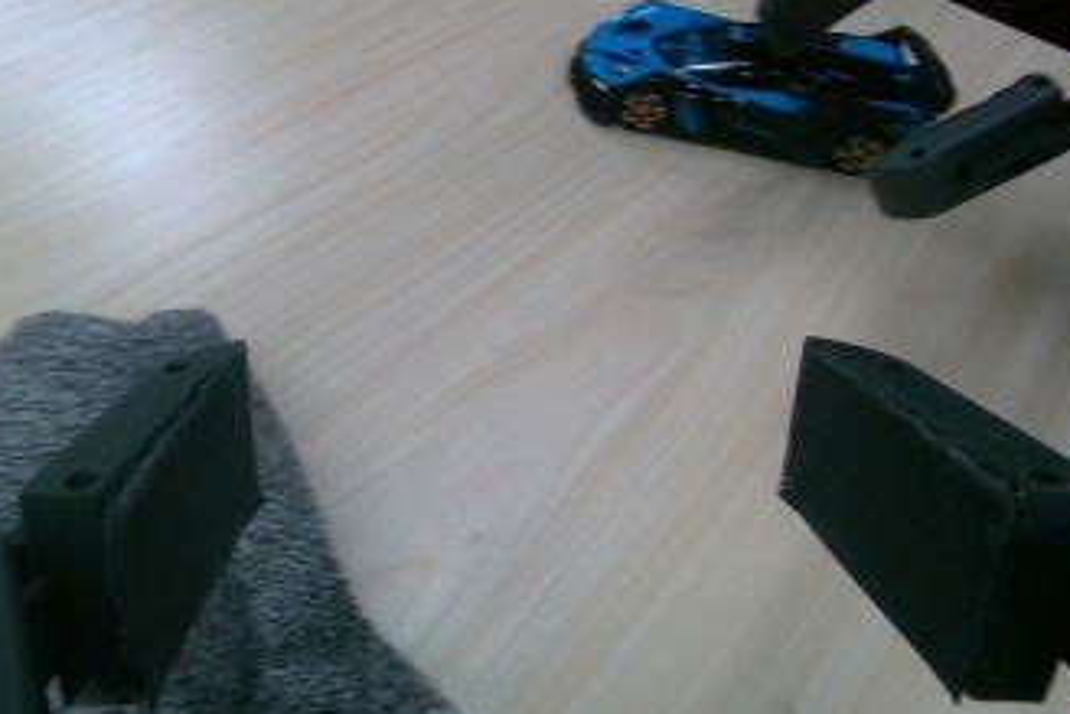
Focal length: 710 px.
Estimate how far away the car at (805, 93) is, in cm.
28.4
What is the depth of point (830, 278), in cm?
25.9
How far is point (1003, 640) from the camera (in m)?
0.064
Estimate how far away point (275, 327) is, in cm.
22.6
